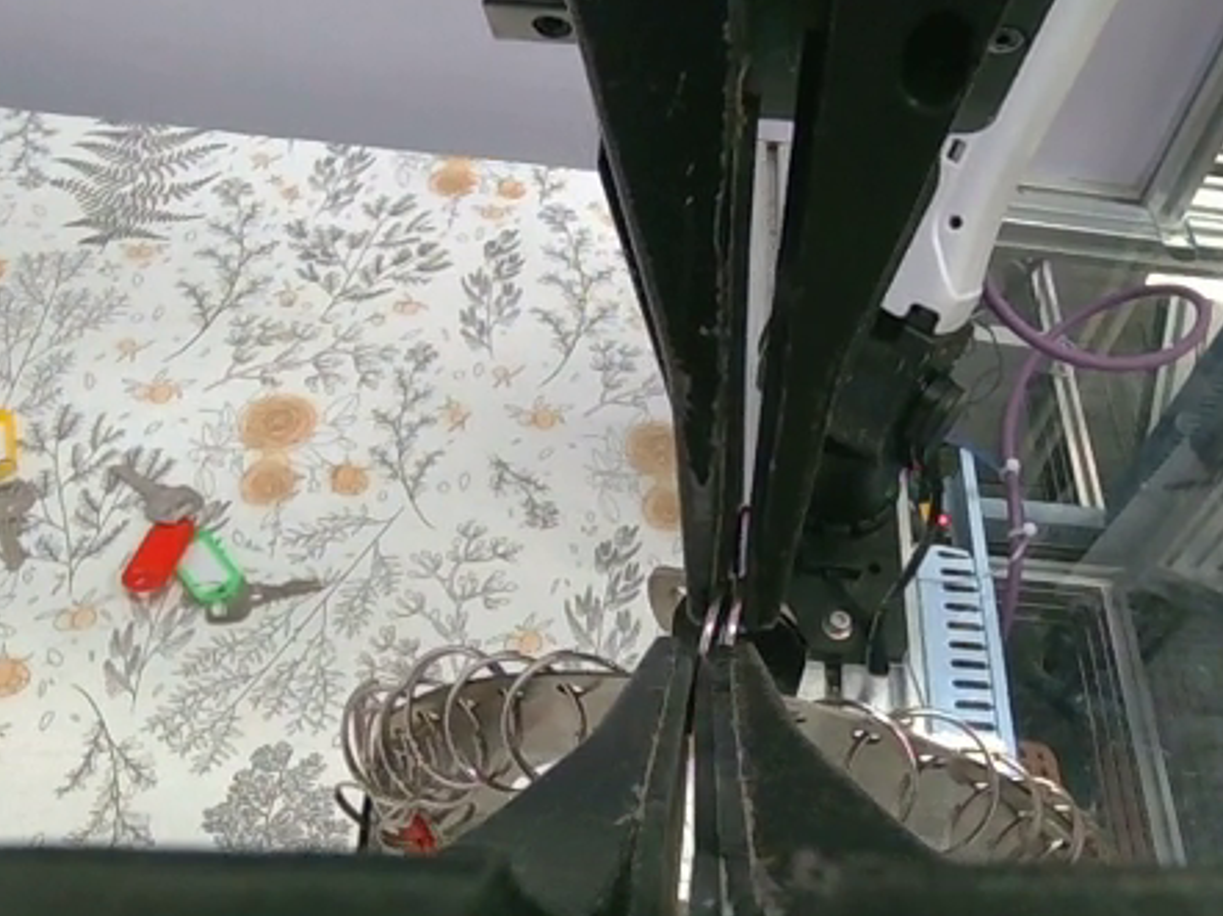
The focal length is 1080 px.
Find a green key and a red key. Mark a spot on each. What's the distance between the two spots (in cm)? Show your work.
Green key: at (206, 596), depth ≈ 49.6 cm
Red key: at (150, 568), depth ≈ 49.8 cm
Difference in the image plane ≈ 3.0 cm
Depth difference = 49.8 − 49.6 = 0.2 cm
Straight-line distance = √(difference in the image plane² + depth difference²) = √(3.0² + 0.2²) = 3.0 cm
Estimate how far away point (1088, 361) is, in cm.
61.7
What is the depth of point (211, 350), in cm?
58.9
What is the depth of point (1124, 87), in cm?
71.1
